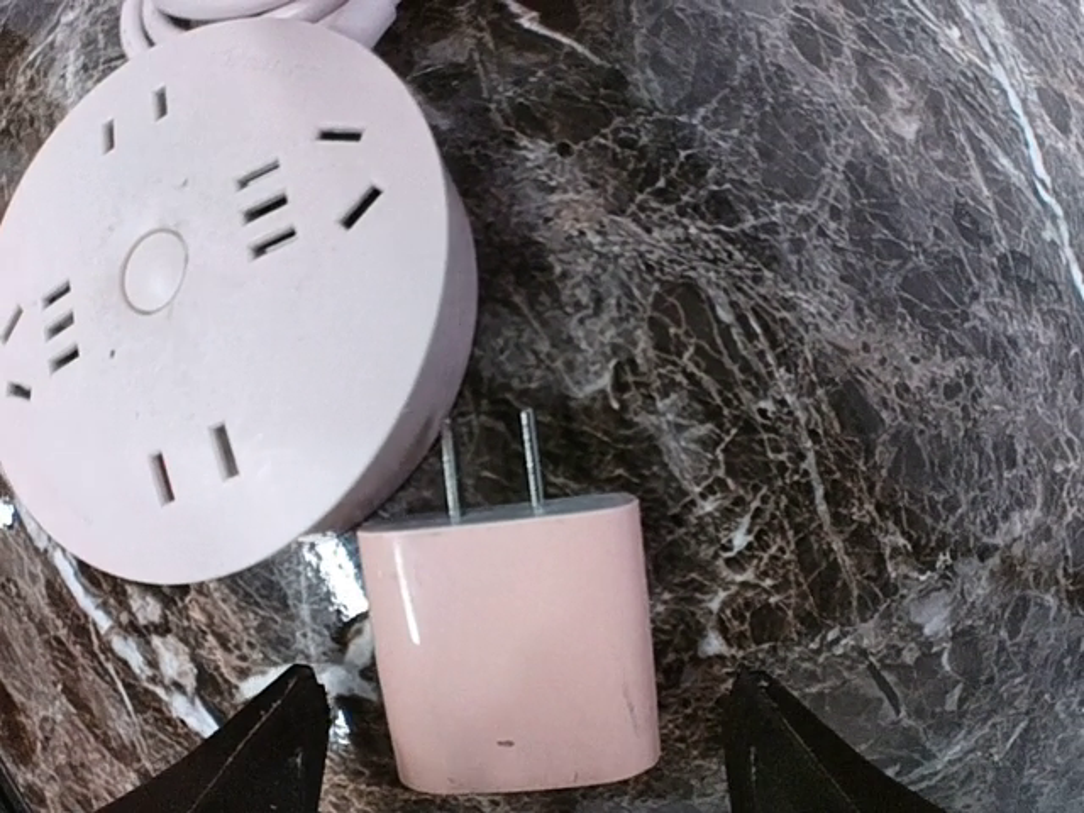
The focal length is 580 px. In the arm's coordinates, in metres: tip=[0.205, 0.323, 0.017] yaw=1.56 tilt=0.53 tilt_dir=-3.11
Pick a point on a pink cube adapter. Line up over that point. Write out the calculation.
Pink cube adapter: at (514, 619)
Going straight down, the gripper lands at: (528, 702)
Gap right in the picture ≈ -0.001 m
Gap up in the picture ≈ 0.022 m
Picture right, in the arm's axes = (cos(yaw), sin(yaw)) = (cos(1.56), sin(1.56)) = (0.011, 1.000)
Picture up, in the arm's axes = (-sin(yaw), cos(yaw)) = (-1.000, 0.011)
Move = gap right · picture right + gap up · picture up = -0.001 · (0.011, 1.000) + 0.022 · (-1.000, 0.011) = (-0.022, -0.001) m
New position = tip + move = (0.205, 0.323) + (-0.022, -0.001) = (0.183, 0.322) m
Length of the move = √((-0.022)² + (-0.001)²) = 0.022 m
Lined up before the move (within 0.02 m)? 0.022 ≥ 0.02, so no
